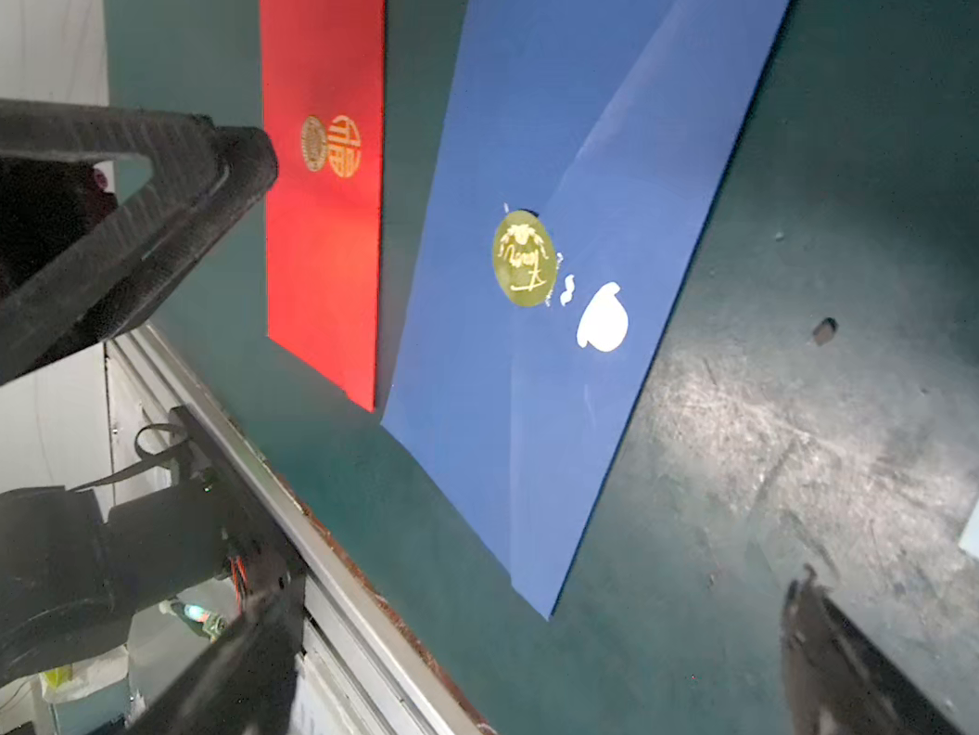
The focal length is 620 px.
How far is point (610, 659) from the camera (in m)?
0.20
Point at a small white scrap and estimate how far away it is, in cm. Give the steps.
Position in the image: (603, 317)
Opposite edges: (597, 349), (614, 283)
Apparent size = √((614 - 597)² + (349 - 283)²) = 68 px
Real size ≈ 2.0 cm
Distance from the camera = focal length × real size / apparent size = 620 × 2.0 / 68 = 18.2 cm
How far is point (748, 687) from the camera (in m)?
0.17
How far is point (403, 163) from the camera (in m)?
0.25
